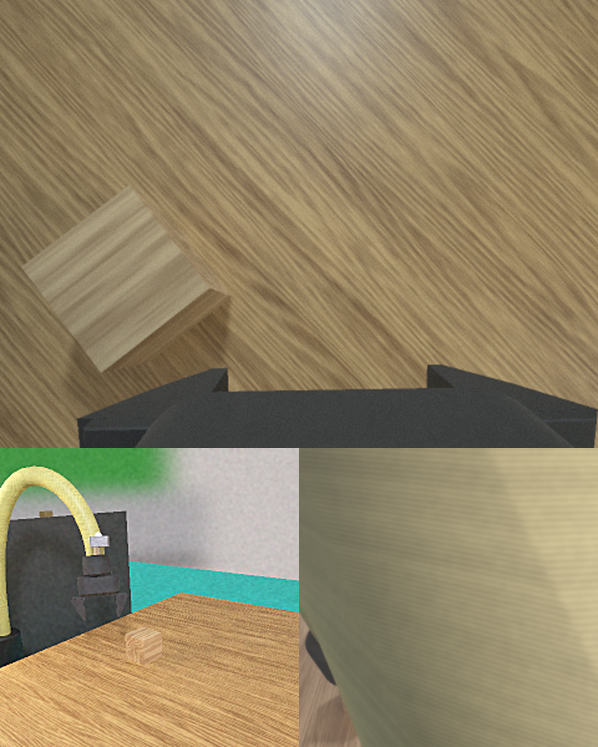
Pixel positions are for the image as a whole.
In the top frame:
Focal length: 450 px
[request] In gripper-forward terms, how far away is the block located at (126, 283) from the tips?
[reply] Close to 0.04 m.
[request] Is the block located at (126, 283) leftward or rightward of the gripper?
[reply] I'd say left.
